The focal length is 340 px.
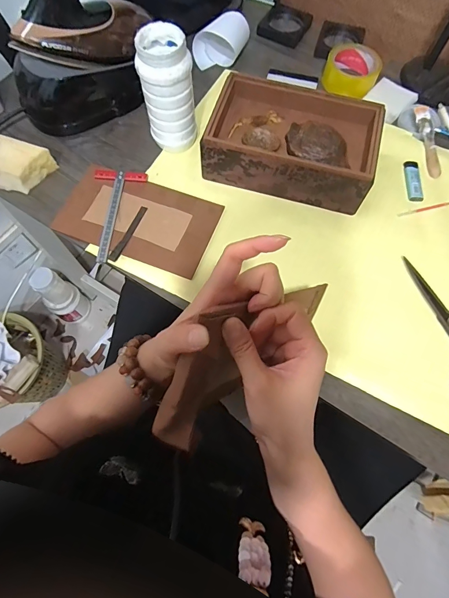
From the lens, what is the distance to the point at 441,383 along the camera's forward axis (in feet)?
1.540

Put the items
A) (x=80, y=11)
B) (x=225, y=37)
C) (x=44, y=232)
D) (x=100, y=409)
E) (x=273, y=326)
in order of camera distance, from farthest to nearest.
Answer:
(x=44, y=232)
(x=225, y=37)
(x=80, y=11)
(x=100, y=409)
(x=273, y=326)

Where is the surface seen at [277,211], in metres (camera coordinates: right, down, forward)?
(0.088, -0.146, 0.573)

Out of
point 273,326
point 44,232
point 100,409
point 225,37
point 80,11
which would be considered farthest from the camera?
point 44,232

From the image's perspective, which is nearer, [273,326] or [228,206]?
[273,326]

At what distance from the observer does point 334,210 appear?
564 mm

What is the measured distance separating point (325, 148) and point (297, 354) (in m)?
0.385

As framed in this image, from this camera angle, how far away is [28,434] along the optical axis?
14.32 inches

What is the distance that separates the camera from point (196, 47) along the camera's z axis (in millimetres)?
650

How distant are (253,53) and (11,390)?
0.960 m

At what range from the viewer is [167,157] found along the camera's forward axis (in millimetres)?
597

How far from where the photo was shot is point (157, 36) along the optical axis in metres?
0.476

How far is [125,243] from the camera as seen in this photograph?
53.4 cm

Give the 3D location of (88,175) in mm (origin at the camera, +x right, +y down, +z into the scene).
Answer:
(-223, -202, 563)

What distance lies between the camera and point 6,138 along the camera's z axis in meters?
0.567

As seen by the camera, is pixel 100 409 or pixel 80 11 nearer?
pixel 100 409

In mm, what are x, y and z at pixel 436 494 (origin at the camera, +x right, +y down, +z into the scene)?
(503, 464, 817)

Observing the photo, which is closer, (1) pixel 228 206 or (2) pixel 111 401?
(2) pixel 111 401

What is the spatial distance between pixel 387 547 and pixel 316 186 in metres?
1.056

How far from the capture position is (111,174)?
0.576 metres

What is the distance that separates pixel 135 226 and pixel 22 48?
1.036ft

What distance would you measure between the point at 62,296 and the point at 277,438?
1.002 metres

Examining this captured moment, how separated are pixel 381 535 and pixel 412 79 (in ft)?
3.811
